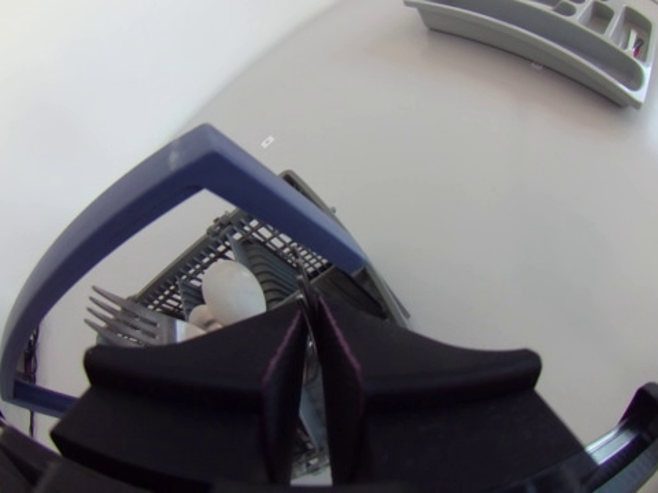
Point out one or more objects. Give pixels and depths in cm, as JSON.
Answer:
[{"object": "basket", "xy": [199, 148], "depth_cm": 6.6}]

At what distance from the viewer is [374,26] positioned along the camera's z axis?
43.7 centimetres

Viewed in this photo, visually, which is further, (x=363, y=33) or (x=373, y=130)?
(x=363, y=33)

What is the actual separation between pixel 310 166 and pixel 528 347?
28.7 centimetres

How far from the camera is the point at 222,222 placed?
190 millimetres

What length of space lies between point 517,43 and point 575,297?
0.296m

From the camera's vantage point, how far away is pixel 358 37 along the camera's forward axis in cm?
44.0

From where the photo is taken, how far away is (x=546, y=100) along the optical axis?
249mm

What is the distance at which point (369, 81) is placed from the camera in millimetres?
373

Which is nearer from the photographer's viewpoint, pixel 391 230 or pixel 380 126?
pixel 391 230

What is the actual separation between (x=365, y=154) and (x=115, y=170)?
1.771 feet

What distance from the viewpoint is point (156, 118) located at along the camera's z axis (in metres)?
0.524

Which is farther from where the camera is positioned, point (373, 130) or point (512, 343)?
point (373, 130)

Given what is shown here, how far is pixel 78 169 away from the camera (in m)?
0.478

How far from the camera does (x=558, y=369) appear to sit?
0.166m

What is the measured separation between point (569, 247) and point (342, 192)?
223mm

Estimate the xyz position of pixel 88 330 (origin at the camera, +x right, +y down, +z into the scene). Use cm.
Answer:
(-42.7, 16.2, 42.2)

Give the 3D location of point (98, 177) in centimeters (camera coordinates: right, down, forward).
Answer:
(-49.1, -13.9, 51.7)
